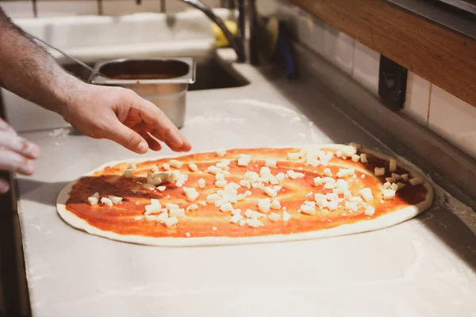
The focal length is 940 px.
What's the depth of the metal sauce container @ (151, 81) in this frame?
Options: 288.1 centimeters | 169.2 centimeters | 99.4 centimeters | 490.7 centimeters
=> 169.2 centimeters
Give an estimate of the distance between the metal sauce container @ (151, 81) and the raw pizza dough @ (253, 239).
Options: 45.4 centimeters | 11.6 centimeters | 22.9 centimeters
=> 45.4 centimeters
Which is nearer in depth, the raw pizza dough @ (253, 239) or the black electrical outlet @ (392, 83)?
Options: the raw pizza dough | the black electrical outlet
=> the raw pizza dough
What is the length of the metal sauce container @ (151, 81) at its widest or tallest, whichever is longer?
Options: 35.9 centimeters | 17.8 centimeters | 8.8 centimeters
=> 17.8 centimeters
